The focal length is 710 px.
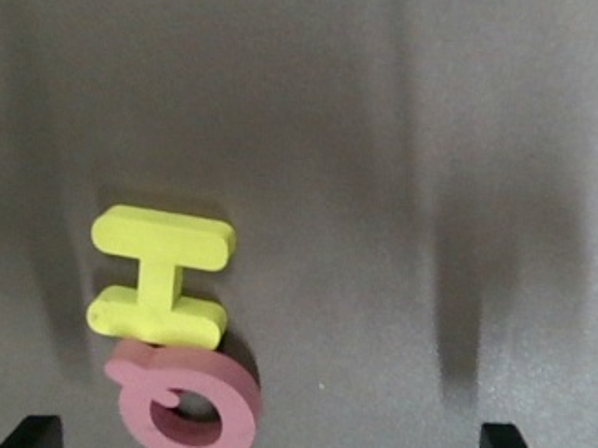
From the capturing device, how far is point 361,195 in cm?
15.6

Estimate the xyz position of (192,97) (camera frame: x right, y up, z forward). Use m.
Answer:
(-0.023, 0.028, 0.155)

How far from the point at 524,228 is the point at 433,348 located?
0.04 meters

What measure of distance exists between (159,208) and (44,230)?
0.095 ft

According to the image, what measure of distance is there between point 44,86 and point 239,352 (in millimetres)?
76

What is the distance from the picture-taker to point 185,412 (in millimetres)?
172

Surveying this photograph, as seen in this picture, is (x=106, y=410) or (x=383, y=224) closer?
(x=383, y=224)

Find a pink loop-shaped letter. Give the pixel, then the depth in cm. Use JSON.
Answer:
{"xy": [185, 407], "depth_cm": 17.2}

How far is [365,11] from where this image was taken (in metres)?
0.14

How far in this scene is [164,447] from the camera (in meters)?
0.17

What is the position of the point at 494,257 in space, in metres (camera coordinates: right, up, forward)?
(0.044, -0.007, 0.157)

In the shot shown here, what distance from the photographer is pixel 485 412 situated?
167 millimetres

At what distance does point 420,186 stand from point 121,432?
3.85 inches

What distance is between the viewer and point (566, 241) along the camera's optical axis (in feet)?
0.50

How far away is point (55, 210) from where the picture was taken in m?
0.17

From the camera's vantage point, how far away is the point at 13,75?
6.25 inches

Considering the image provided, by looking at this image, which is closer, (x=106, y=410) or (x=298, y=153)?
(x=298, y=153)
